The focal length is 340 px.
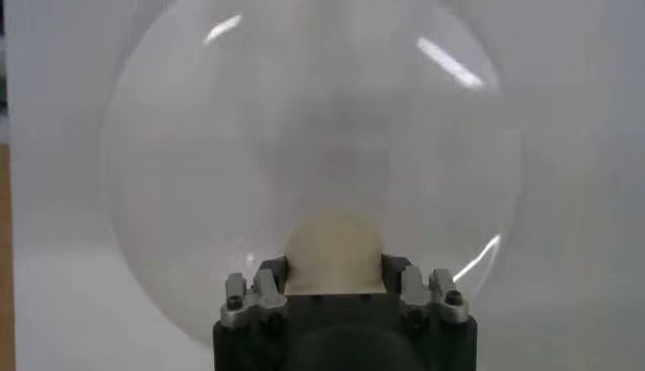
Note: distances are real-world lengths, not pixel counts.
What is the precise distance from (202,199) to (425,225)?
0.641ft

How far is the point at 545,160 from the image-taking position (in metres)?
0.319

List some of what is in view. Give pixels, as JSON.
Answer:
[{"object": "bun", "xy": [334, 252]}]

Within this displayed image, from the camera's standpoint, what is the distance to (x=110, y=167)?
286mm

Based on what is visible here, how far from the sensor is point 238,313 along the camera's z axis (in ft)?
0.455

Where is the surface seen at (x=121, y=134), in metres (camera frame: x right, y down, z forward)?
(-0.169, -0.043, 0.285)

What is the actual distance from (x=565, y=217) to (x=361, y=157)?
0.209m

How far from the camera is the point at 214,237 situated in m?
0.286

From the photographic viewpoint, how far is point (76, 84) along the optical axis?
0.289 m

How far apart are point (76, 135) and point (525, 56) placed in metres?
0.413

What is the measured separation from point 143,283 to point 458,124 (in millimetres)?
304

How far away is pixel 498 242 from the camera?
0.308m

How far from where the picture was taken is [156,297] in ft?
0.938

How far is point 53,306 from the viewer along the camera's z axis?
10.97 inches

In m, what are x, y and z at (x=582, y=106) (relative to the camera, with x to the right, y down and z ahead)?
(0.255, -0.077, 0.325)
